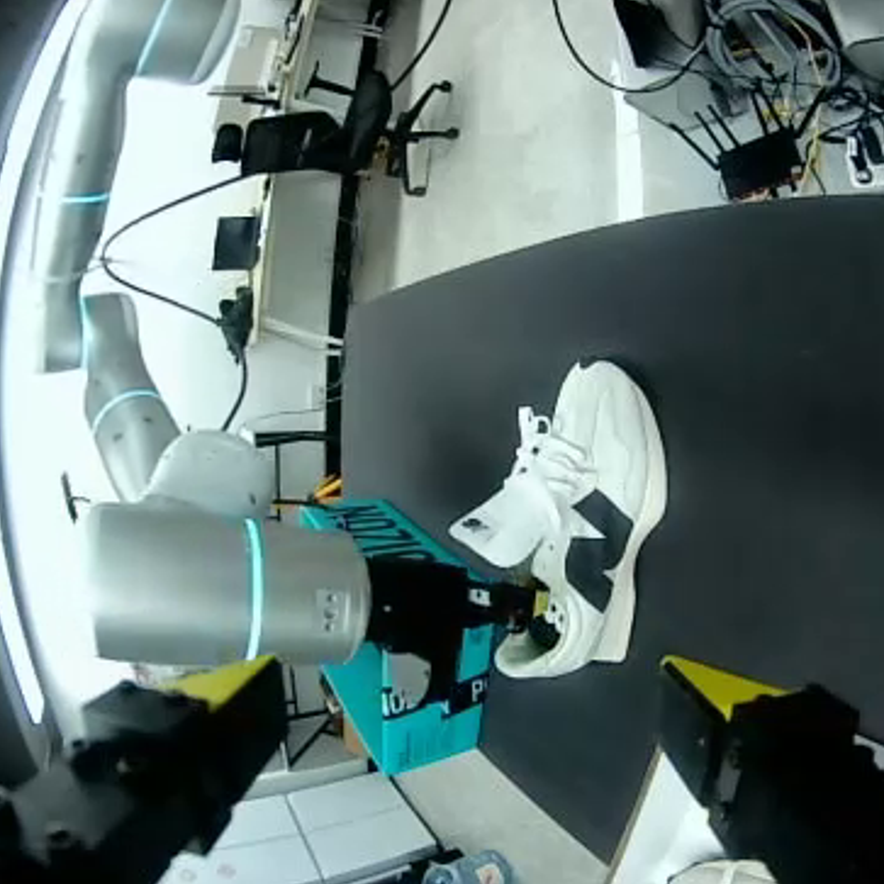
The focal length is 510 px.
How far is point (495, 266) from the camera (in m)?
0.615
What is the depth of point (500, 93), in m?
1.717
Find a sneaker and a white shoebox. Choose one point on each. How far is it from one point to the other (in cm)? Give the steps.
Sneaker: at (583, 498), depth ~ 41.5 cm
White shoebox: at (670, 838), depth ~ 38.3 cm
Offset across the image ~ 34.9 cm
Depth offset = 41.5 - 38.3 = 3.2 cm
Total distance = sqrt(offset across the image**2 + depth offset**2) = sqrt(34.9**2 + 3.2**2) = 35.0 cm
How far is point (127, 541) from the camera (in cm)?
23.7
